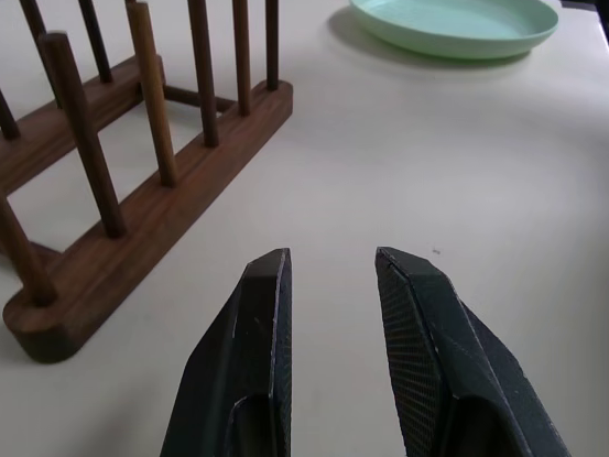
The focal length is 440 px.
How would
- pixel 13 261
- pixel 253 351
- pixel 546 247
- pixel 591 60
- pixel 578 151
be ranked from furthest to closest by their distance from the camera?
pixel 591 60 → pixel 578 151 → pixel 546 247 → pixel 13 261 → pixel 253 351

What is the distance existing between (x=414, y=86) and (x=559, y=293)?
201mm

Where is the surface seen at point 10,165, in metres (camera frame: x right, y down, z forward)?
(-0.150, -0.032, 0.216)

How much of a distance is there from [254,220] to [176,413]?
0.16m

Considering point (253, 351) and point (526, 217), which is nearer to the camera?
point (253, 351)

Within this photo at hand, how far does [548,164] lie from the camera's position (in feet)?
0.87

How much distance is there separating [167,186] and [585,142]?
0.872ft

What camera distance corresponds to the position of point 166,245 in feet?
0.64

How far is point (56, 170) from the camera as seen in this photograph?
9.25 inches

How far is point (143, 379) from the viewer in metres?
0.15

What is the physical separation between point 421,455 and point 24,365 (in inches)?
5.64

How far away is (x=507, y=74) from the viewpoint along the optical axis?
36.2 cm

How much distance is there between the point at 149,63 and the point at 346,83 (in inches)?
7.79

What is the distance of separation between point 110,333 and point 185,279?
0.119ft

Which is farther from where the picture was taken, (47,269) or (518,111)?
(518,111)

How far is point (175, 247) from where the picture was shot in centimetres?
19.8

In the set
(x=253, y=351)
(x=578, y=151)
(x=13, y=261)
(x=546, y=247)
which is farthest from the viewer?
(x=578, y=151)

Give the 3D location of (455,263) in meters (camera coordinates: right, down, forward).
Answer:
(0.068, 0.016, 0.199)

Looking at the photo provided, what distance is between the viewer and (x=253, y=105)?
260 millimetres

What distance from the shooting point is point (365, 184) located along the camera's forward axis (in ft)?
0.79

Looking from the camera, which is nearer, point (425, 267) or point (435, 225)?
point (425, 267)

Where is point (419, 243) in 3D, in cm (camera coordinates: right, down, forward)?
(5.4, 0.7, 20.7)

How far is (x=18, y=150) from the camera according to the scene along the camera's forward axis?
221mm
